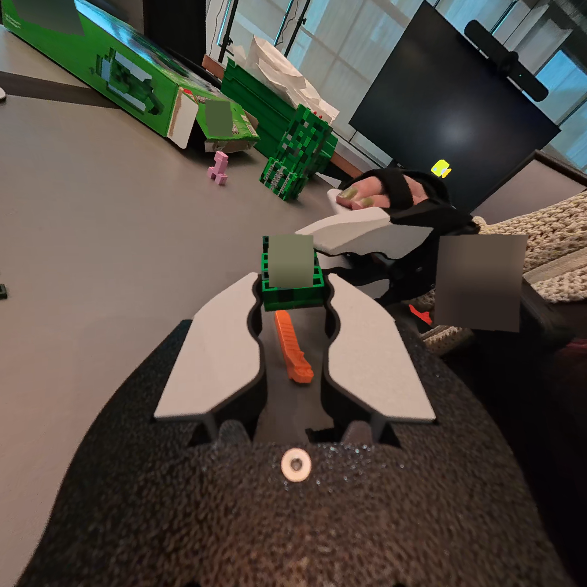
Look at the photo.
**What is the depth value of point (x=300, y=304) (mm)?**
131 millimeters

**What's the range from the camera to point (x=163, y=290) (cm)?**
18.6 centimeters

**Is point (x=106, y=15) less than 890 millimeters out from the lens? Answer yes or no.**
yes

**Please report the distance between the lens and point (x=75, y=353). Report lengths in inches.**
5.0 inches

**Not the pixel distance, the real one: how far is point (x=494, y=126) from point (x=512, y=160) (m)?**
0.380 meters

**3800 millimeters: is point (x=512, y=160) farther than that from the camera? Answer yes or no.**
no

